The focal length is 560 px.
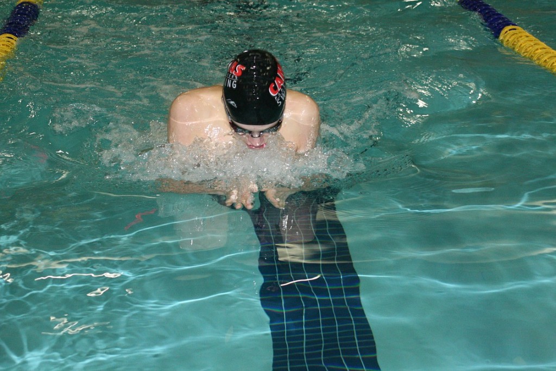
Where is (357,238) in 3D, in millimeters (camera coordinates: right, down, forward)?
(439, 294, 3104)

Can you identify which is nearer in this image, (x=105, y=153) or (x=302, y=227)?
(x=302, y=227)

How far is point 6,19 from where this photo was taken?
6.23 m

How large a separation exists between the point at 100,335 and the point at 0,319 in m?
0.48

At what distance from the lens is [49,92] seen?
466cm

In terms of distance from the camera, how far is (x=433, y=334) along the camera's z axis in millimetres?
2559

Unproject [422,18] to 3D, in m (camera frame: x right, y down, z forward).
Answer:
(1.61, -1.87, 6.29)

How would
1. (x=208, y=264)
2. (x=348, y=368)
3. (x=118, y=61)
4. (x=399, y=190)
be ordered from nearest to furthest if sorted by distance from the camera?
1. (x=348, y=368)
2. (x=208, y=264)
3. (x=399, y=190)
4. (x=118, y=61)

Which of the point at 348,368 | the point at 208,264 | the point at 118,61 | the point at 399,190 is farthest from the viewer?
the point at 118,61

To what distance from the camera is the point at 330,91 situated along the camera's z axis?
4730 millimetres

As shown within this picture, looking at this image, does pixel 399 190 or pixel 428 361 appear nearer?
pixel 428 361

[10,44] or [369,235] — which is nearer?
[369,235]

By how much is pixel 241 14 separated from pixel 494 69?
2.78 metres

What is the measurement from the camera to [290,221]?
3135 millimetres

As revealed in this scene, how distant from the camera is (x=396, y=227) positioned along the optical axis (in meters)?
3.17

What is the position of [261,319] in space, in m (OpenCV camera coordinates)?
(-0.08, 0.63, 2.64)

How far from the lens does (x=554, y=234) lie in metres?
3.10

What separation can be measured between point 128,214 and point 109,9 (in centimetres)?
391

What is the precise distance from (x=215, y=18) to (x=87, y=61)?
1596 millimetres

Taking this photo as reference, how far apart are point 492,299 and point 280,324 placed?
3.40ft

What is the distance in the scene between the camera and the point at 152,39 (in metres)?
5.69

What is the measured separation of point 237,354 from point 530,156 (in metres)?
2.53

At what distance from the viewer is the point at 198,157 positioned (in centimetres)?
343
